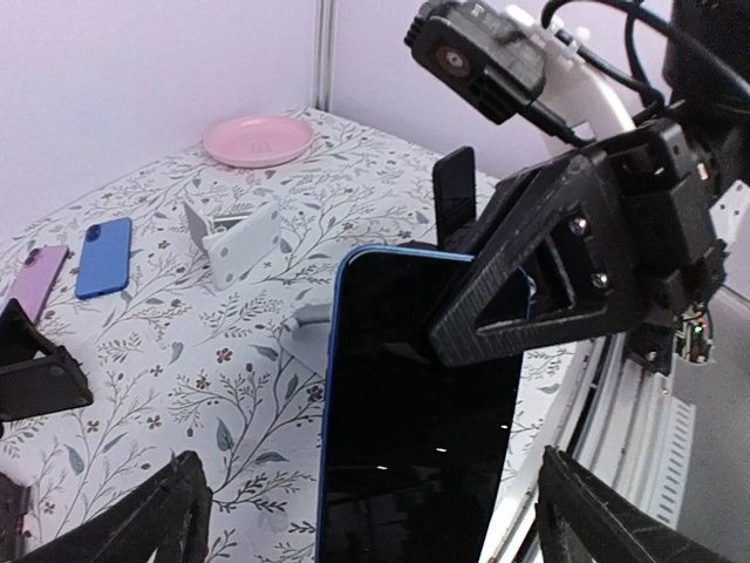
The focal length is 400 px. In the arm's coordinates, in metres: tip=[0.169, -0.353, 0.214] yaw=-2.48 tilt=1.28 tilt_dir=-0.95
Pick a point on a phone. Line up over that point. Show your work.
Phone: at (417, 428)
Going straight down, the gripper lands at: (354, 524)
Gap right in the image ≈ 0.020 m
Gap up in the image ≈ 0.029 m
Image right, in the arm's axes = (cos(yaw), sin(yaw)) = (cos(-2.48), sin(-2.48)) = (-0.789, -0.614)
Image up, in the arm's axes = (-sin(yaw), cos(yaw)) = (0.614, -0.789)
Move = gap right * image right + gap up * image up = 0.020 * (-0.789, -0.614) + 0.029 * (0.614, -0.789) = (0.002, -0.035) m
New position = tip + move = (0.169, -0.353) + (0.002, -0.035) = (0.171, -0.388) m
Distance to move = sqrt(0.002^2 + (-0.035)^2) = 0.035 m
Already lined up (within 0.02 m)? 0.035 >= 0.02, so no
